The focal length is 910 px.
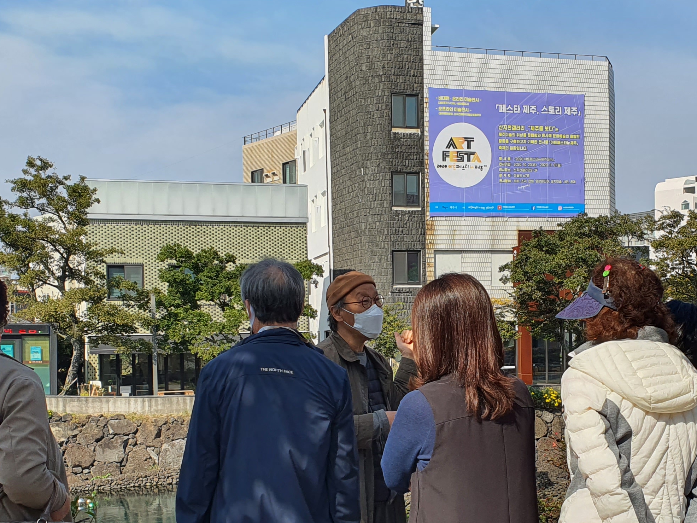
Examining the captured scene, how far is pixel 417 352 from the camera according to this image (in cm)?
252

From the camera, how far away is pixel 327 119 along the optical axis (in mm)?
37167

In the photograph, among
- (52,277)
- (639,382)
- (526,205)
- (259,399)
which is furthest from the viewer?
(526,205)

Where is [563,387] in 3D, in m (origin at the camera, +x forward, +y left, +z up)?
(2.44, -0.59, -0.34)

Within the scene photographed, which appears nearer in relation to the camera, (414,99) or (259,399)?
(259,399)

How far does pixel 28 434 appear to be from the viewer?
259 cm

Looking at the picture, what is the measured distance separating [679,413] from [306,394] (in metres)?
1.15

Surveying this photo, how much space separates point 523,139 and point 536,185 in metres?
1.76

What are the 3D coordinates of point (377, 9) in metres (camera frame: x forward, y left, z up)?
(34.06, -1.07, 9.12)

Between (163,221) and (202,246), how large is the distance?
1926mm

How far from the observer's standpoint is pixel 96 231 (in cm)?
3687

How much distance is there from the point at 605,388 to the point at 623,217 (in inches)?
1132

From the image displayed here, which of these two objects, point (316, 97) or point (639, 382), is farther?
point (316, 97)

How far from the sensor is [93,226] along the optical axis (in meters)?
37.0

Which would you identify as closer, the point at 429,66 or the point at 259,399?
the point at 259,399

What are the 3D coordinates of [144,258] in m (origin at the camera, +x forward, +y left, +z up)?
(37.11, 8.23, 0.09)

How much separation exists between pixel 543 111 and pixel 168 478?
19.1 meters

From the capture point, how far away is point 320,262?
123 ft

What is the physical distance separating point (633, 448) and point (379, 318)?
1.56 meters

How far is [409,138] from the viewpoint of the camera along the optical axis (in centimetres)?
3392

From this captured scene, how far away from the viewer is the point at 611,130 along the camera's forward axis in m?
35.0

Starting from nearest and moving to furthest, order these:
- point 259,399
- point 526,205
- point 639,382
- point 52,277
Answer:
point 639,382
point 259,399
point 52,277
point 526,205

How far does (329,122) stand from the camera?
36.9 m
